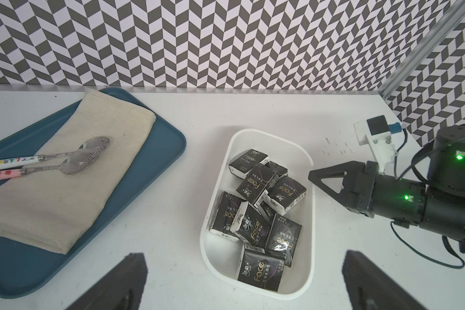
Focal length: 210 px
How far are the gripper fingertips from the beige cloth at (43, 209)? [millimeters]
~346 mm.
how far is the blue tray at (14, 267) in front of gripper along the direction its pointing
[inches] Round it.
~4 in.
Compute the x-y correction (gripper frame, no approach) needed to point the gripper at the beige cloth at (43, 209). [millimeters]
270 mm left, then 143 mm down.
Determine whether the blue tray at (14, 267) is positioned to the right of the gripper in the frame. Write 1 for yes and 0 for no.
0
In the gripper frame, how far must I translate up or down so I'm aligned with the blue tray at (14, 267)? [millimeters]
183 mm down.
